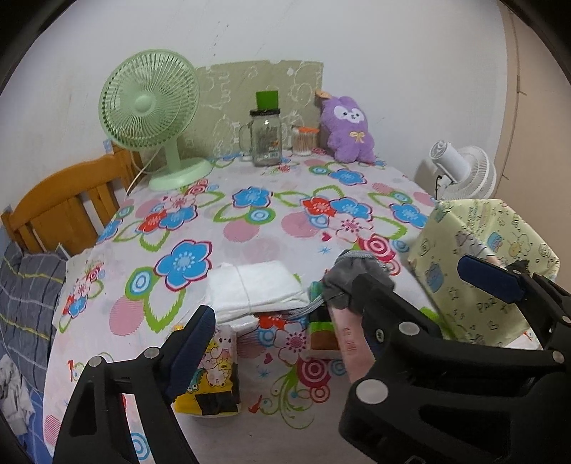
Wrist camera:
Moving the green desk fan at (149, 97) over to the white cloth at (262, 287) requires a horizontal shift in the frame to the right.
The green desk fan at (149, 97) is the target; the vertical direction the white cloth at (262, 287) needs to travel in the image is up.
